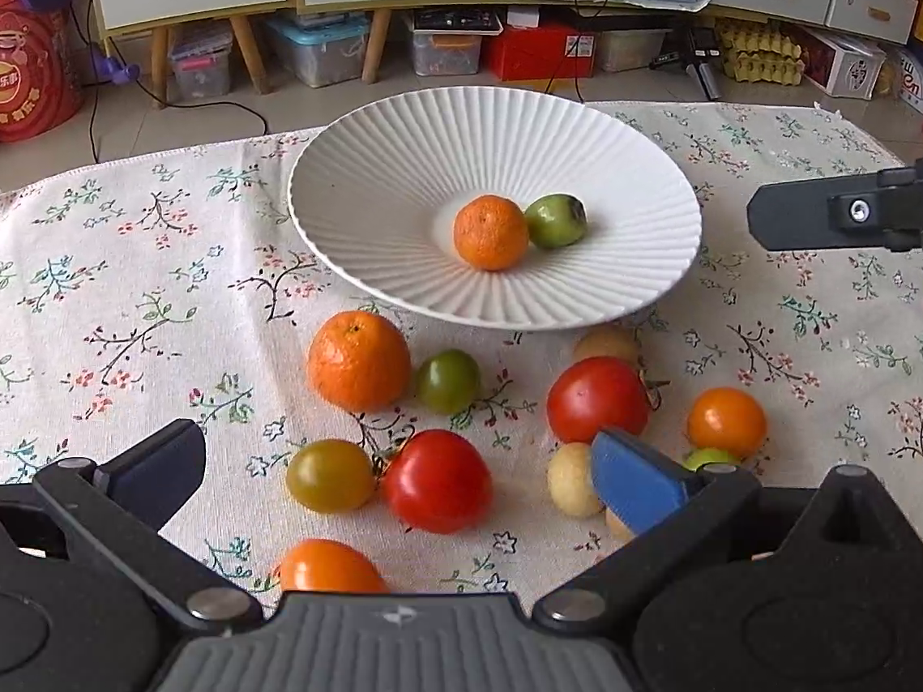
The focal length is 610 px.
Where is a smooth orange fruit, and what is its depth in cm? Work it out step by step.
Location: (490, 230)
Edges: (491, 195), (491, 271)
Apparent size = 271 - 195 = 76 px
True size ≈ 3.6 cm
Depth = focal length × true size / apparent size = 610 × 3.6 / 76 = 28.9 cm
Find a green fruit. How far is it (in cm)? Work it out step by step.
Location: (558, 219)
Edges: (551, 195), (562, 247)
Apparent size = √((562 - 551)² + (247 - 195)²) = 53 px
True size ≈ 2.6 cm
Depth = focal length × true size / apparent size = 610 × 2.6 / 53 = 29.9 cm
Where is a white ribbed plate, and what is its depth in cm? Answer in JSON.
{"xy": [382, 182], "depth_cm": 32.7}
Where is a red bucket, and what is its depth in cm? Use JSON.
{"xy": [13, 47], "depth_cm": 95.9}
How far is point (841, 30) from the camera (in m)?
1.234
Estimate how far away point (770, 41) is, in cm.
127.6
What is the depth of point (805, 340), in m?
0.270
